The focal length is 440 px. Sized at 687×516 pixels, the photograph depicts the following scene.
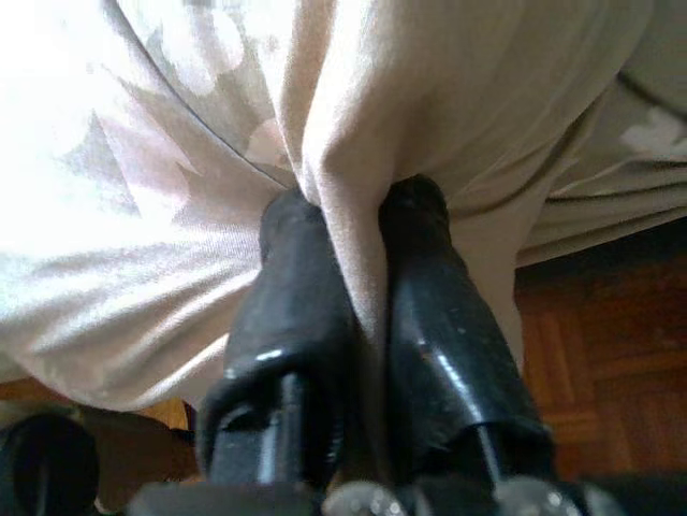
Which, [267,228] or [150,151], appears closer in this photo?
[267,228]

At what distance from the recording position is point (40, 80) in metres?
0.097

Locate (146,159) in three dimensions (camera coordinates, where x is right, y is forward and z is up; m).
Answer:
(-0.044, 0.097, 0.021)

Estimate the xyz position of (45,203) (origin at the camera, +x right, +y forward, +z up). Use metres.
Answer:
(-0.075, 0.109, 0.013)

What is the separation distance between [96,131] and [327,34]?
2.62 inches

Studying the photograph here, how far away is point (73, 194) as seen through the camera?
107mm

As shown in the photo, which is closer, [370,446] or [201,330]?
[370,446]

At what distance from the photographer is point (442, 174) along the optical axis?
0.081 metres

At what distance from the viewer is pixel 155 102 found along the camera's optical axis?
0.088 metres

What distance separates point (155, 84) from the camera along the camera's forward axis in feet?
0.282

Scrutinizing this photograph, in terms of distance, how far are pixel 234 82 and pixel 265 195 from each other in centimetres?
2.3

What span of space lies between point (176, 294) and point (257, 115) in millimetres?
49

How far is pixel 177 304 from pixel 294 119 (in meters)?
0.061

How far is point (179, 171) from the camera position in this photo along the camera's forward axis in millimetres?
95

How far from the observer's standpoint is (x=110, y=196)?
10.5cm

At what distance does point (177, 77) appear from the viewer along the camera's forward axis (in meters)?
0.084

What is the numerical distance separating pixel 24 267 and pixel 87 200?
0.027 meters

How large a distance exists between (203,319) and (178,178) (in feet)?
0.114

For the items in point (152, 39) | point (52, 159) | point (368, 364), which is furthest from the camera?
point (52, 159)

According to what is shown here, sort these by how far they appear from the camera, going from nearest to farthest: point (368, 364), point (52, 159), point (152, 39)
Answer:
point (368, 364) → point (152, 39) → point (52, 159)

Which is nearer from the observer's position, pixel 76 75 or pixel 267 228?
pixel 267 228

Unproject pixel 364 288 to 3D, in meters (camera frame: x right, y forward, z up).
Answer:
(0.003, 0.057, -0.005)

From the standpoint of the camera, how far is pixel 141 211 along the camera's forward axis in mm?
103
